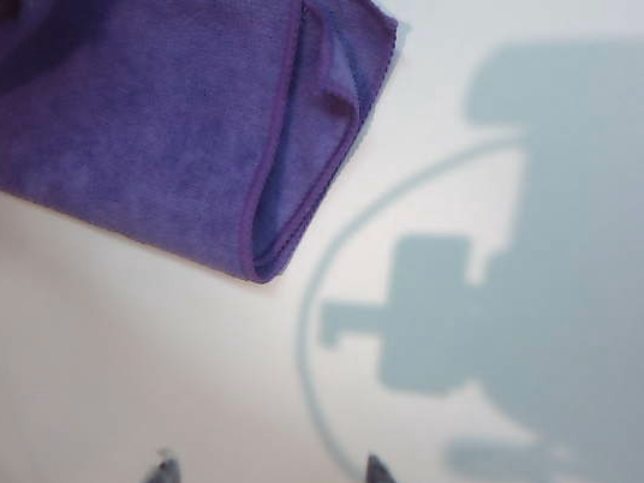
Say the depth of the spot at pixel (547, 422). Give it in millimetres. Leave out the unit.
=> 217
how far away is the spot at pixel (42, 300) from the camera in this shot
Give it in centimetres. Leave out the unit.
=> 28.0
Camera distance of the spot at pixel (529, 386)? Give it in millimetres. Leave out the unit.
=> 218
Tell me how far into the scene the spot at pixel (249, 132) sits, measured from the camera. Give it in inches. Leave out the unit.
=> 9.2
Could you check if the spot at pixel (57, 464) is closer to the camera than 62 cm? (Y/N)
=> Y
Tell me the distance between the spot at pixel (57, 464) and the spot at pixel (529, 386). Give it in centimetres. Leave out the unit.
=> 23.7
